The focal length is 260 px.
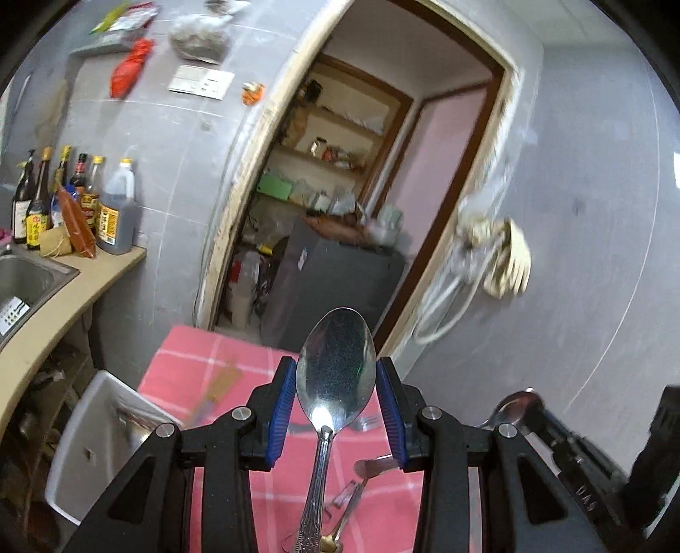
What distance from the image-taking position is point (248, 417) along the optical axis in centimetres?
7.5

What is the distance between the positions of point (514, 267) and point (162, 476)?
82.6 centimetres

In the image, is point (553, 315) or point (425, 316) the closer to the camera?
point (553, 315)

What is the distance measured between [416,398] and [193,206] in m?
0.723

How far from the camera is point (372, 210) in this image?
1.871 meters

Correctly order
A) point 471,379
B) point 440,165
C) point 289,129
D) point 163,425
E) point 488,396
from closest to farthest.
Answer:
point 163,425 < point 488,396 < point 471,379 < point 440,165 < point 289,129

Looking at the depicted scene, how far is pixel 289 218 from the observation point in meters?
1.924

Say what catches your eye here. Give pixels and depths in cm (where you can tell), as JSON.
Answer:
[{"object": "fork", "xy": [365, 422], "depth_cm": 41.0}, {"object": "counter", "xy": [84, 294]}, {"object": "grey cabinet", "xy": [336, 272], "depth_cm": 120.6}, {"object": "white bin", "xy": [84, 446]}, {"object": "steel spoon", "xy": [336, 357], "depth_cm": 11.6}, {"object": "pink checked table", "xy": [191, 366], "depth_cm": 36.2}]

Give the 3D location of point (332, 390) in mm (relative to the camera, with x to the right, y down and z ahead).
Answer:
(-2, 40, 109)

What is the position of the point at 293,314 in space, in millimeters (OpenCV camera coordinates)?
(-206, 89, 1265)

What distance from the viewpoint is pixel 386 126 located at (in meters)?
1.717

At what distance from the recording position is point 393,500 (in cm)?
27.7

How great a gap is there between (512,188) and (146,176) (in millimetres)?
1187

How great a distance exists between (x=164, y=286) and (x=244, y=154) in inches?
17.91

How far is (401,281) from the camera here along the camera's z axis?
52.42 inches

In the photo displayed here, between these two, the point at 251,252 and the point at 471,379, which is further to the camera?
the point at 251,252

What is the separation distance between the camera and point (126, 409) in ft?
0.451

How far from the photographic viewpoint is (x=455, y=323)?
0.888 m
